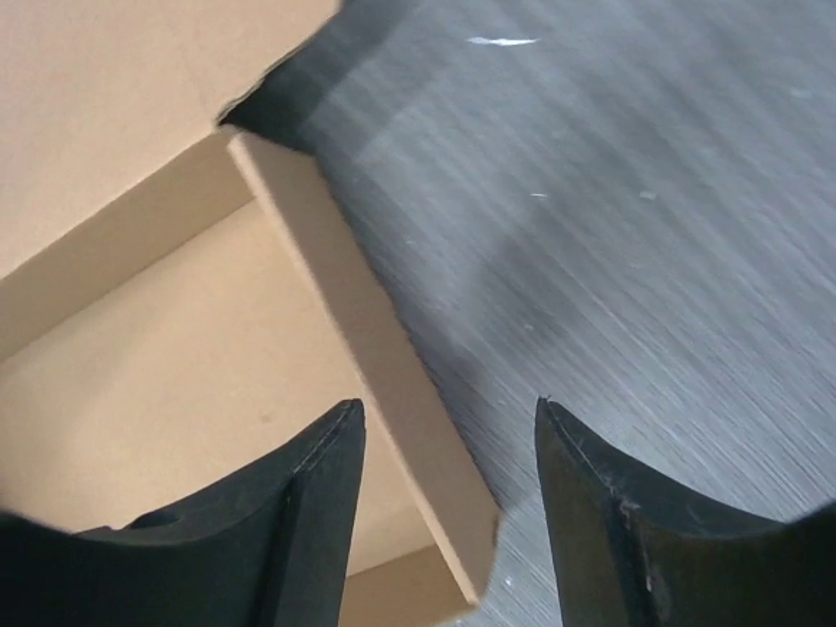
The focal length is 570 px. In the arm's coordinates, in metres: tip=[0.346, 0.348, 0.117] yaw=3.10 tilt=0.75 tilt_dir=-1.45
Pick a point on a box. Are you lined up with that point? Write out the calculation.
Box: at (193, 315)
Where the gripper would land, going straight down: (482, 351)
Offset right in the picture: about -0.138 m
Offset up in the picture: about 0.014 m
Picture right, in the arm's axes = (cos(yaw), sin(yaw)) = (cos(3.10), sin(3.10)) = (-0.999, 0.042)
Picture up, in the arm's axes = (-sin(yaw), cos(yaw)) = (-0.042, -0.999)
Move = offset right * picture right + offset up * picture up = -0.138 * (-0.999, 0.042) + 0.014 * (-0.042, -0.999) = (0.137, -0.020) m
Goal = tip + move = (0.346, 0.348) + (0.137, -0.020) = (0.483, 0.328) m
Distance to move = sqrt(0.137^2 + (-0.020)^2) = 0.138 m
Lined up (within 0.02 m)? 0.138 >= 0.02, so no
